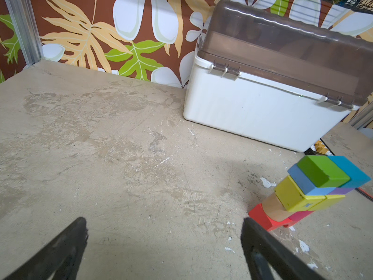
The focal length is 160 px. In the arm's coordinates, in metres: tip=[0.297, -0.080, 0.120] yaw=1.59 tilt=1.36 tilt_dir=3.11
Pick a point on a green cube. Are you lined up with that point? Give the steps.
Green cube: at (321, 171)
Going straight down, the gripper lands at: (139, 278)
Gap right in the picture ≈ 0.160 m
Gap up in the picture ≈ 0.059 m
Picture right, in the arm's axes = (cos(yaw), sin(yaw)) = (cos(1.59), sin(1.59)) = (-0.019, 1.000)
Picture up, in the arm's axes = (-sin(yaw), cos(yaw)) = (-1.000, -0.019)
Move = gap right × picture right + gap up × picture up = 0.160 × (-0.019, 1.000) + 0.059 × (-1.000, -0.019) = (-0.062, 0.159) m
New position = tip + move = (0.297, -0.080) + (-0.062, 0.159) = (0.235, 0.079) m
Distance to move = √((-0.062)² + 0.159²) = 0.171 m
Lined up (within 0.02 m)? 0.171 ≥ 0.02, so no
